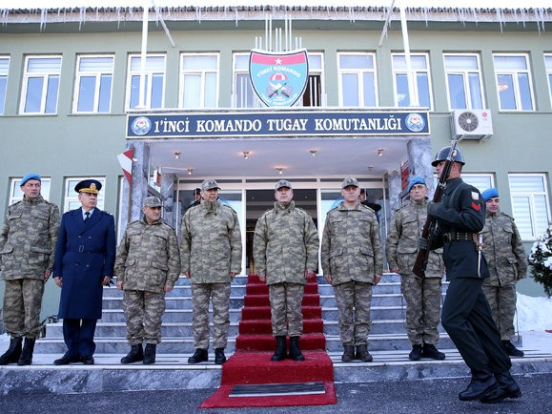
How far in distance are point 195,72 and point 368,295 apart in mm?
8616

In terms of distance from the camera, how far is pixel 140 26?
11.4 meters

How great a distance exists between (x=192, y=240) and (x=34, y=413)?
216 centimetres

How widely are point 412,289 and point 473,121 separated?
7240 millimetres

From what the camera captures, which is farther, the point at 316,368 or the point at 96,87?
the point at 96,87

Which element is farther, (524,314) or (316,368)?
(524,314)

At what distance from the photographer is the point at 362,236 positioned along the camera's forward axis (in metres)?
4.94

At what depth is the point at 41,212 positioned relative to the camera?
4947 mm

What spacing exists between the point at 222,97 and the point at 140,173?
4234 mm

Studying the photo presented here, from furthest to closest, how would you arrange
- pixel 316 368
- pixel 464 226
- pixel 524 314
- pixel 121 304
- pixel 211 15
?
pixel 211 15 > pixel 524 314 > pixel 121 304 > pixel 316 368 > pixel 464 226

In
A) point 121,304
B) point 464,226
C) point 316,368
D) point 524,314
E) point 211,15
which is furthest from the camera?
point 211,15

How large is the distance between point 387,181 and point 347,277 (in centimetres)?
621

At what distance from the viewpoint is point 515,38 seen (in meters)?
11.7

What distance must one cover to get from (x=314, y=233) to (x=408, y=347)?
1.84 meters

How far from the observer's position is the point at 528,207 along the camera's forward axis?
428 inches

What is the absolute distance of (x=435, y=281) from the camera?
4895 mm

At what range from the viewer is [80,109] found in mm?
11404

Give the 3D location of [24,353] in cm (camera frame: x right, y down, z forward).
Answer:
(-250, 145, 457)

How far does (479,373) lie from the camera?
3.36 m

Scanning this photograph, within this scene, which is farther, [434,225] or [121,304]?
[121,304]

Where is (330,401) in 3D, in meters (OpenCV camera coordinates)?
(0.41, 1.48, 3.51)

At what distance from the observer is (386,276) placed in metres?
7.30

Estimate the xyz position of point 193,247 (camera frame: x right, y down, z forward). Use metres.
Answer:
(-0.90, 0.44, 4.98)
